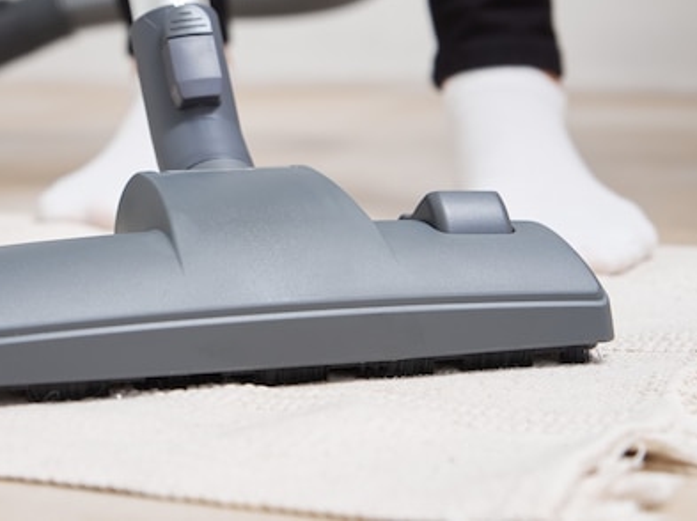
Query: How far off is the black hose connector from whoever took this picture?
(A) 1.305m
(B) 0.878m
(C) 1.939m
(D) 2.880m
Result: C
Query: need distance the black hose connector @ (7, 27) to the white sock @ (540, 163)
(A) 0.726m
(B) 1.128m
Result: A
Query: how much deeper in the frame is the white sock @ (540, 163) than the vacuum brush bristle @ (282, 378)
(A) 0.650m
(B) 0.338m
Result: B
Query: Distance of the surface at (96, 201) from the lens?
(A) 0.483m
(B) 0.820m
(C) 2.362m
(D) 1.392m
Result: D
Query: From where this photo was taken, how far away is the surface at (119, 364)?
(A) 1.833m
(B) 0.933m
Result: B
